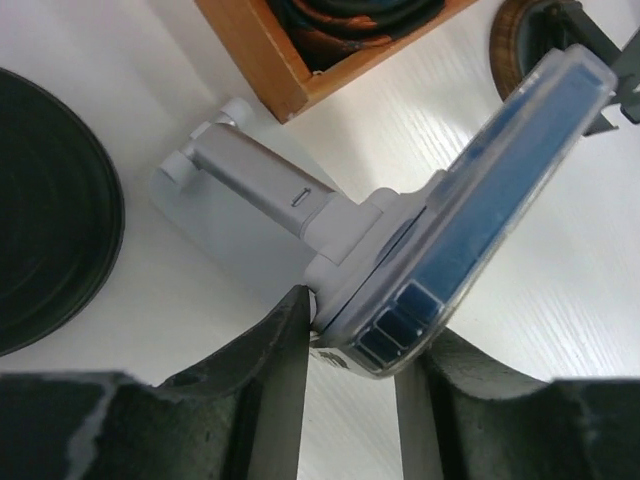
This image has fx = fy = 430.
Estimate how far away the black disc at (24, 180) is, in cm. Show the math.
Actual size ≈ 9.8 cm
Endpoints: (24, 79), (24, 345)
Size in pixels = 345 - 79 = 266 px
Depth = focal length · actual size / size in pixels = 430 · 9.8 / 266 = 15.8 cm
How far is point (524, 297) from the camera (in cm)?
27.7
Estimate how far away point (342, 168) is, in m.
0.223
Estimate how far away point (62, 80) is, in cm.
17.2
